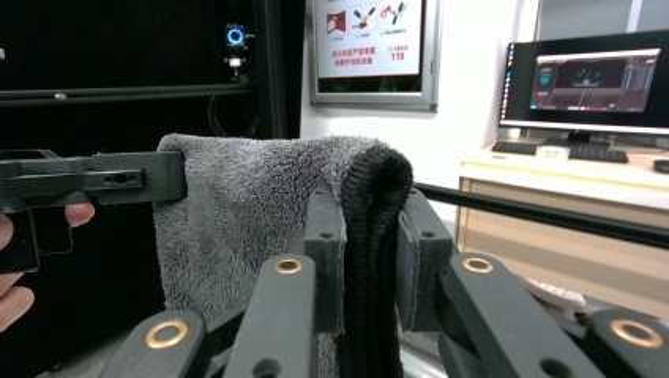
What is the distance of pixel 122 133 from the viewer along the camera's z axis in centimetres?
115.7

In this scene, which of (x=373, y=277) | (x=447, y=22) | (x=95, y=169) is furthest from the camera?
(x=447, y=22)

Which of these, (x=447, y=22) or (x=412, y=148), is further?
(x=412, y=148)

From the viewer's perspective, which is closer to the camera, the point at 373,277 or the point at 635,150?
the point at 373,277

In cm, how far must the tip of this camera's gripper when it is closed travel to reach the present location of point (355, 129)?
145.1

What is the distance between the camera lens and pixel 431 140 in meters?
1.331

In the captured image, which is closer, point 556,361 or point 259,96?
point 556,361

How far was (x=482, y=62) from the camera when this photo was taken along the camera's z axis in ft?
4.172

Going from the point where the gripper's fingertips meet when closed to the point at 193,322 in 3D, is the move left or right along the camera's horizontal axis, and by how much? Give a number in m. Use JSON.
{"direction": "left", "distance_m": 0.032}

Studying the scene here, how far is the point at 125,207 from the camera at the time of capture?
4.223 feet

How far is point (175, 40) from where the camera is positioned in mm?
1190

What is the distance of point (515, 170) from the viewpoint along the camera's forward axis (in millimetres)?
1157

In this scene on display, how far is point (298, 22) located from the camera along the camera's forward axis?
1308 millimetres

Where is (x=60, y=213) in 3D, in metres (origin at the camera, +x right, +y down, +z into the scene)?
(-0.141, 0.013, 0.175)

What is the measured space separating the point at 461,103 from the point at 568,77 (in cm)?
48.8

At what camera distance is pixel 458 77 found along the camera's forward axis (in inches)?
48.48

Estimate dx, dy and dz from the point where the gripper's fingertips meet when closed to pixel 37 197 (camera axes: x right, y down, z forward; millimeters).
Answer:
(-132, -3, 29)

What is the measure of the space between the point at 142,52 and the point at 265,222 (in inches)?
48.83

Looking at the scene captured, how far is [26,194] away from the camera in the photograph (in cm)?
13.6

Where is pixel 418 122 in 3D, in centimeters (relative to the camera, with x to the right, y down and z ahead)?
(33.3, -26.2, 134.5)

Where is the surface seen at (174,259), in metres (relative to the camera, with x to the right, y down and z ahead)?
(-0.085, 0.038, 0.182)

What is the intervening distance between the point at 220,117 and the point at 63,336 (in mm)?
998

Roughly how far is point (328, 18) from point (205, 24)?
0.507 m

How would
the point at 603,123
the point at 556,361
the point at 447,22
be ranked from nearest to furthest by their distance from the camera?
the point at 556,361
the point at 447,22
the point at 603,123

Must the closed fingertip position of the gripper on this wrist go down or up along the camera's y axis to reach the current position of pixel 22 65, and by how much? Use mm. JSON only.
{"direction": "up", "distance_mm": 332}

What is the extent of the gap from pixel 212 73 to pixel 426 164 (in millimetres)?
913

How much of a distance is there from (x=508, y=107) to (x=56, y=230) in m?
1.656
